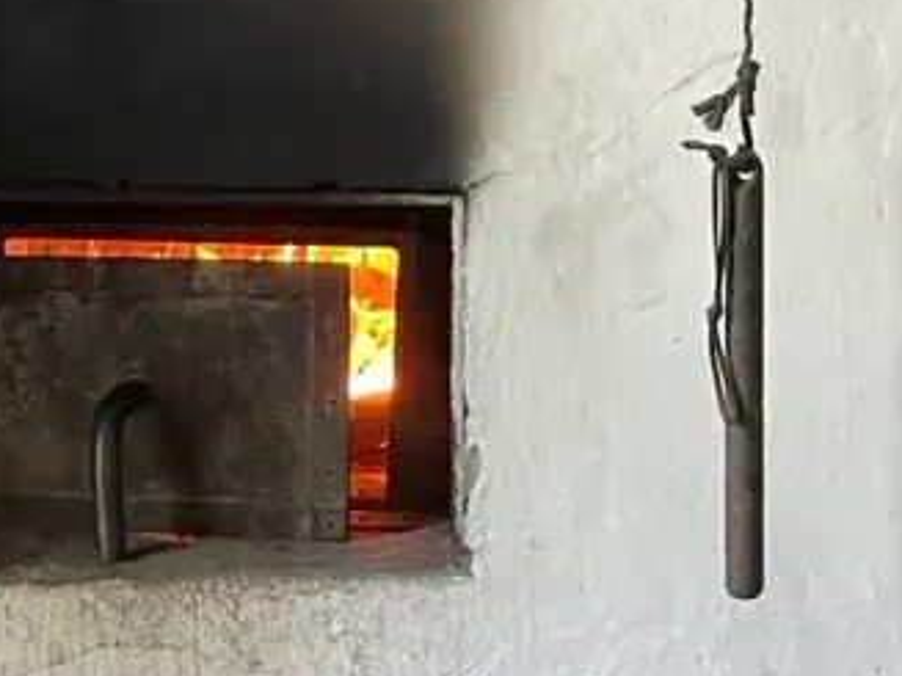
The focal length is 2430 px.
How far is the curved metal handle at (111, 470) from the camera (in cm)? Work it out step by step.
Edge pixels: (133, 376), (101, 563)
Physical size: about 18.3 cm
Size in pixels = sqrt((133 - 101)^2 + (563 - 376)^2) = 190 px
Distance = focal length * physical size / size in pixels = 2430 * 18.3 / 190 = 234.0 cm
